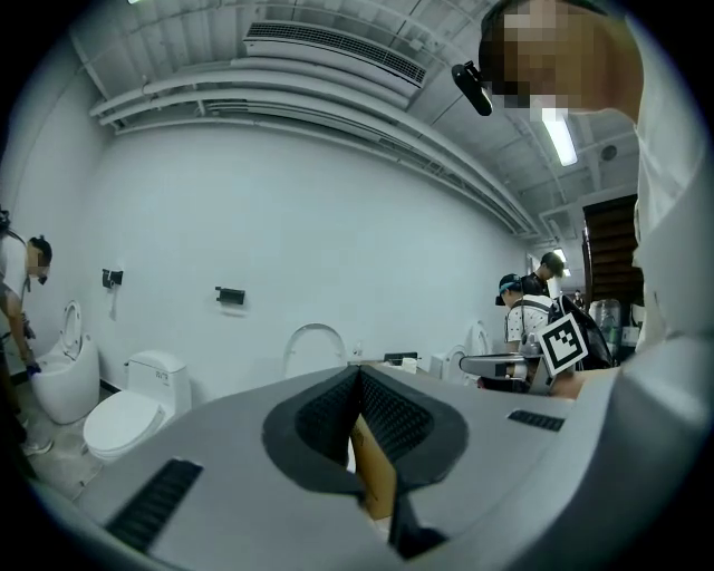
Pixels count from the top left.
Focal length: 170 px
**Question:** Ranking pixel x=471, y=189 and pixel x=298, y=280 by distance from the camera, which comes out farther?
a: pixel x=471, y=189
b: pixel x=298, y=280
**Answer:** a: pixel x=471, y=189

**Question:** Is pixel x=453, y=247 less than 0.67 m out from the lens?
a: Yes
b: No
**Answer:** b: No

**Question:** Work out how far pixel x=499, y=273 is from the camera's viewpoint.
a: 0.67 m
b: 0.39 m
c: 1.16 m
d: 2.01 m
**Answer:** d: 2.01 m

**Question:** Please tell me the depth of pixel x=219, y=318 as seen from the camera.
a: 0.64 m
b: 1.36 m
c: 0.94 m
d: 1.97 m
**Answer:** c: 0.94 m

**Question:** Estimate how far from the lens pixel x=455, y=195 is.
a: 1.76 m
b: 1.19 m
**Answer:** a: 1.76 m

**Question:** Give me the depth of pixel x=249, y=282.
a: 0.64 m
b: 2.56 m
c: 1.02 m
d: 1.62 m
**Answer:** c: 1.02 m

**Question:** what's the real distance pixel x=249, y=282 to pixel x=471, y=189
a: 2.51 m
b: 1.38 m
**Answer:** a: 2.51 m

